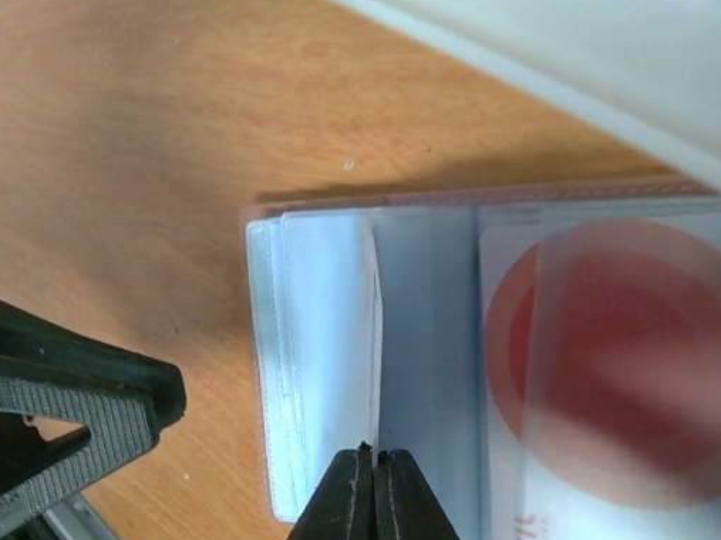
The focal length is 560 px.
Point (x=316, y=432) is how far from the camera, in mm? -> About 157 mm.
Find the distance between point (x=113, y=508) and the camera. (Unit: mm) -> About 283 mm.
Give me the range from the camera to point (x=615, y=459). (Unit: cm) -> About 10.2 cm.
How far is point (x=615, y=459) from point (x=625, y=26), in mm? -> About 75 mm.
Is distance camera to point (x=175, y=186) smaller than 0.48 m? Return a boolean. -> True
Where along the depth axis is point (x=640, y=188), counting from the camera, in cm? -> About 10.4 cm.
